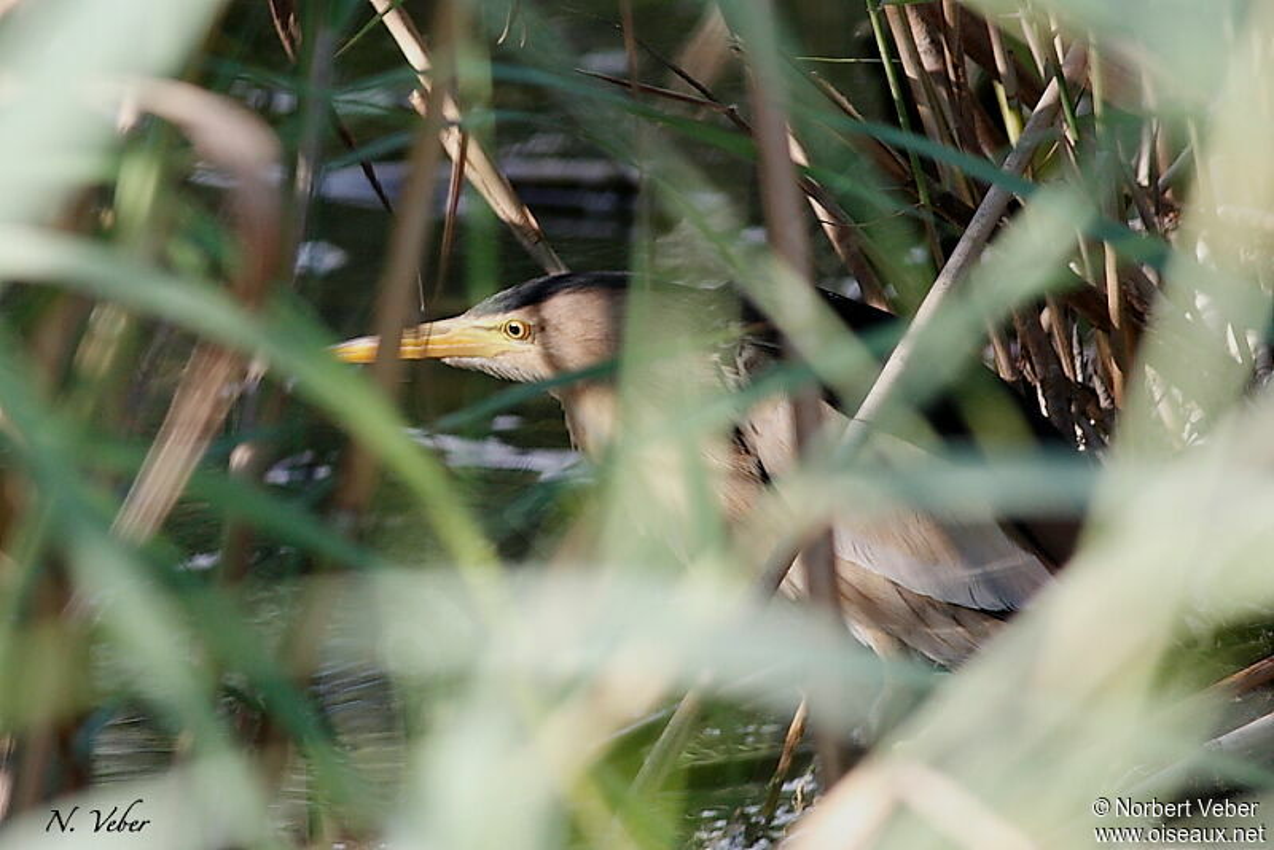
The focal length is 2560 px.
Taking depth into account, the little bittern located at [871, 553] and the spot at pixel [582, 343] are 12 cm apart.
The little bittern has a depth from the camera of 89 cm.
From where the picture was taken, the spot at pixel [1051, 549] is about 85 cm away.
